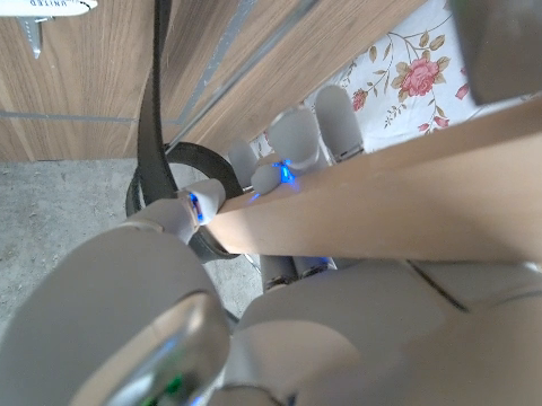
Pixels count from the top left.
- Give me the range from the camera to pixel (x=478, y=263). I need it in centimetres. Roughly is fine. Format: JSON
- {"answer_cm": 6}
- What's the camera depth reading for pixel (x=263, y=134) (centimetres)? Roughly is fine. Format: JSON
- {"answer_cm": 80}
- What distance separates pixel (x=111, y=131) from the camera (centimetres)? Roughly is fine. Format: JSON
- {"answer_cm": 56}
- At what distance from the camera does pixel (x=127, y=175) appear (centimetres)? Roughly is fine. Format: JSON
- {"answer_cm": 72}
- Does pixel (x=14, y=223) lie farther from the camera than pixel (x=414, y=240)? Format: JSON
- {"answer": true}
- What's the straight distance from pixel (x=478, y=263) over to pixel (x=111, y=131) (centimetres)? Roughly is fine. Format: JSON
- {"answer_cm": 65}
- Say whether pixel (x=245, y=27) is located less than 70 centimetres from the camera that shot this. Format: JSON
- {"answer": true}
